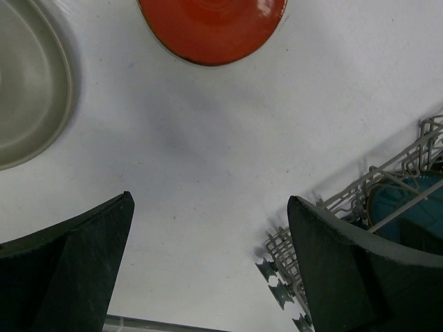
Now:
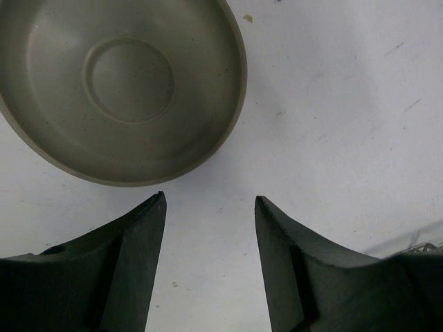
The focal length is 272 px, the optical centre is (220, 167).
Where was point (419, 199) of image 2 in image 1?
[346, 123]
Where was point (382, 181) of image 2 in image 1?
[291, 112]
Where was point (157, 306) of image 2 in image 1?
hidden
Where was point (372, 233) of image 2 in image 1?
[309, 169]
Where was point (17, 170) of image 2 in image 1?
out of view
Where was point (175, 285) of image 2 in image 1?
hidden
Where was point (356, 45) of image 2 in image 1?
out of view
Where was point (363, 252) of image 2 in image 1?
[308, 191]
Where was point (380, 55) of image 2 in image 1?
out of view
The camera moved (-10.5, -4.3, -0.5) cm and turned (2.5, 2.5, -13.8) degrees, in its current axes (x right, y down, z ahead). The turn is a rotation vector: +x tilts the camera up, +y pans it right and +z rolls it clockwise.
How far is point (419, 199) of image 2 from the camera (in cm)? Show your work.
In image 1: (346, 123)
Lens distortion: small
With the camera's turn undone = (346, 123) rotated by (-2.5, -2.5, 13.8) degrees = (337, 165)
Disparity in x = 337 - 419 = -82 px
Pixels from centre = 337 - 220 = 117 px
Depth = (focal length * move right - pixels from centre * move ahead) / disparity = (272 * (-10.5) - 117 * (-0.5)) / (-82) = (-2856 - (-58.5)) / (-82) = -2797.5 / (-82) = 34.1 cm
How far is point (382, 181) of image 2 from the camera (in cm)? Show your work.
In image 1: (291, 112)
Lens distortion: small
With the camera's turn undone = (291, 112) rotated by (-2.5, -2.5, 13.8) degrees = (288, 141)
Disparity in x = 288 - 382 = -94 px
Pixels from centre = 288 - 220 = 68 px
Depth = (focal length * move right - pixels from centre * move ahead) / disparity = (272 * (-10.5) - 68 * (-0.5)) / (-94) = (-2856 - (-34)) / (-94) = -2822 / (-94) = 30.0 cm
